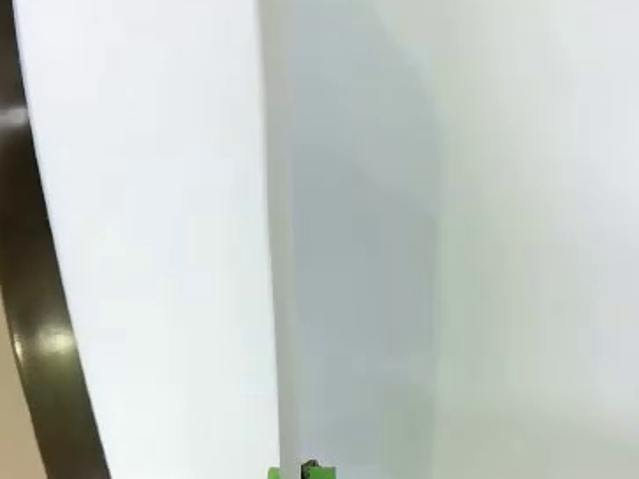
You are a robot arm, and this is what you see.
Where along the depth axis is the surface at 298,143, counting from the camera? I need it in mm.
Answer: Along the camera's viewing axis, the surface at 298,143 is 164 mm out.
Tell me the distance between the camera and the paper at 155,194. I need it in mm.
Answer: The depth at the paper at 155,194 is 200 mm.
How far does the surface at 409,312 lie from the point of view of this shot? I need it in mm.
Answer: The camera's distance to the surface at 409,312 comes out to 155 mm.
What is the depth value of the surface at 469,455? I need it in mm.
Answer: The distance between the lens and the surface at 469,455 is 153 mm.
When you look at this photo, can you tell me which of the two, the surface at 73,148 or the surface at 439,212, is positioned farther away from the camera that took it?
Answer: Measured from the camera, the farther of the surface at 73,148 and the surface at 439,212 is the surface at 73,148.
